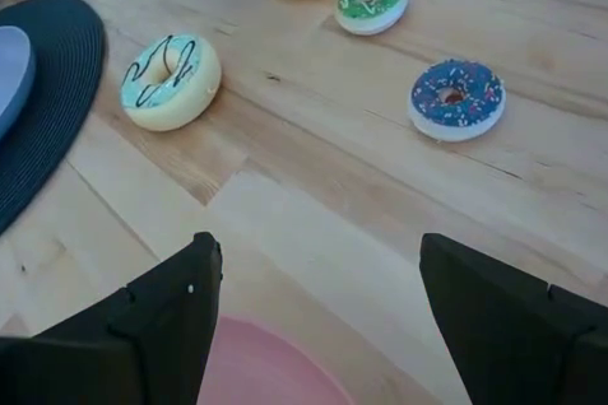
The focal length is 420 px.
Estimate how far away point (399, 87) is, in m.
0.256
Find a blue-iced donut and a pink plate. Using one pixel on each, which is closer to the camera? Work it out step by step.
Blue-iced donut: at (458, 91), depth ≈ 22.4 cm
Pink plate: at (260, 372), depth ≈ 19.4 cm
Compare the depths: 19.4 < 22.4
Closer: pink plate
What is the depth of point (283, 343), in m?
0.183
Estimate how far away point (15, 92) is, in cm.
38.4
